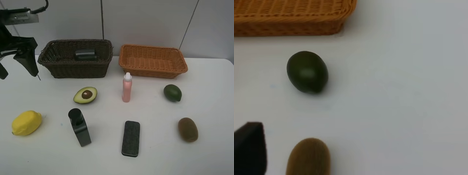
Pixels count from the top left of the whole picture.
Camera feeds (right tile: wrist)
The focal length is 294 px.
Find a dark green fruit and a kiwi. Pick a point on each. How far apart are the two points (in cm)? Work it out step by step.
Dark green fruit: pixel (307, 71), depth ≈ 42.9 cm
Kiwi: pixel (309, 156), depth ≈ 35.0 cm
Offset in the image plane ≈ 9.9 cm
Depth offset = 42.9 − 35.0 = 7.9 cm
Distance = √(offset in the image plane² + depth offset²) = √(9.9² + 7.9²) = 12.7 cm
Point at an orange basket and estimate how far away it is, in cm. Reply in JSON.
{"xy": [277, 28], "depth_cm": 53.2}
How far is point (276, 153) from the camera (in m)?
0.400
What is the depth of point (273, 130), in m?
0.425
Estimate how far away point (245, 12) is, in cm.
62.4
